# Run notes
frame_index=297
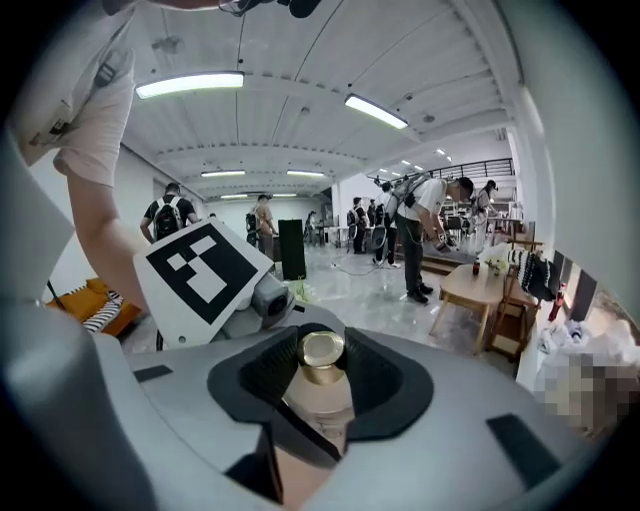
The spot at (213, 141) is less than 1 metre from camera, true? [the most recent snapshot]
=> Nope
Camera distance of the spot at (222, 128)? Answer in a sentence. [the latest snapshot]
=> Relative to the camera, the spot at (222, 128) sits at a depth of 1.97 metres.
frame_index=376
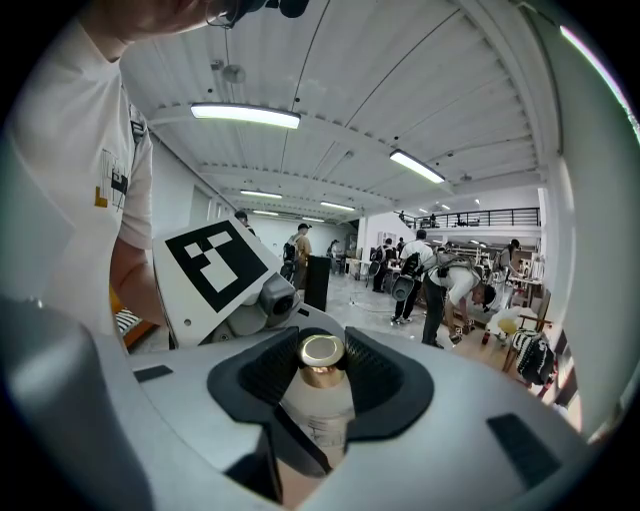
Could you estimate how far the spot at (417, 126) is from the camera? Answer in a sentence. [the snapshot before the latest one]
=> From where the picture was taken, the spot at (417, 126) is about 2.16 metres away.
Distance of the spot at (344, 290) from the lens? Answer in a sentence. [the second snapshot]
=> The distance from the camera to the spot at (344, 290) is 4.23 metres.
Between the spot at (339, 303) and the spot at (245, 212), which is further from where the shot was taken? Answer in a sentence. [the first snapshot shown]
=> For the spot at (245, 212) versus the spot at (339, 303), the deeper object is the spot at (245, 212).
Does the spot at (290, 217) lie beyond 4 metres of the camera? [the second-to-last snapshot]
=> Yep
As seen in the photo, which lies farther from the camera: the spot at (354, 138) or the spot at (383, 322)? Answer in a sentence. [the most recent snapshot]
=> Between the spot at (354, 138) and the spot at (383, 322), the more distant from the lens is the spot at (383, 322).
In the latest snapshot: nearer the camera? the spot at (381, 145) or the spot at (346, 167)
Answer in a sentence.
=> In the depth comparison of the spot at (381, 145) and the spot at (346, 167), the closer one is the spot at (381, 145).
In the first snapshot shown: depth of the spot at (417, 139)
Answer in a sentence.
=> The spot at (417, 139) sits 2.39 metres from the camera.
